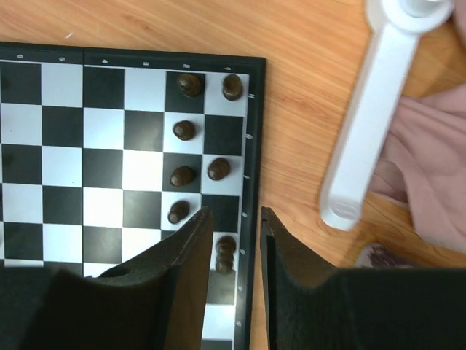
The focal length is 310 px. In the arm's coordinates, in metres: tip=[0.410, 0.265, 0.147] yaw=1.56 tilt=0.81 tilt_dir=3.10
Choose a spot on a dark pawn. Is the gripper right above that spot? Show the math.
Dark pawn: pixel (218, 169)
Spot straight below the gripper: (237, 190)
Offset right in the picture ≈ -0.014 m
Offset up in the picture ≈ 0.018 m
Picture right, in the arm's axes = (cos(yaw), sin(yaw)) = (cos(1.56), sin(1.56)) = (0.011, 1.000)
Picture up, in the arm's axes = (-sin(yaw), cos(yaw)) = (-1.000, 0.011)
Move = offset right × picture right + offset up × picture up = -0.014 × (0.011, 1.000) + 0.018 × (-1.000, 0.011) = (-0.018, -0.014) m
Goal = tip + move = (0.410, 0.265) + (-0.018, -0.014) = (0.392, 0.251) m
Length of the move = √((-0.018)² + (-0.014)²) = 0.023 m
Lined up (within 0.02 m)? 0.023 ≥ 0.02, so no
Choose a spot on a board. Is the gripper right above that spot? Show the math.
Board: pixel (85, 105)
Spot straight below the gripper: (237, 190)
Offset right in the picture ≈ -0.119 m
Offset up in the picture ≈ 0.068 m
Picture right, in the arm's axes = (cos(yaw), sin(yaw)) = (cos(1.56), sin(1.56)) = (0.011, 1.000)
Picture up, in the arm's axes = (-sin(yaw), cos(yaw)) = (-1.000, 0.011)
Move = offset right × picture right + offset up × picture up = -0.119 × (0.011, 1.000) + 0.068 × (-1.000, 0.011) = (-0.069, -0.118) m
Goal = tip + move = (0.410, 0.265) + (-0.069, -0.118) = (0.341, 0.147) m
Length of the move = √((-0.069)² + (-0.118)²) = 0.137 m
Lined up (within 0.02 m)? 0.137 ≥ 0.02, so no
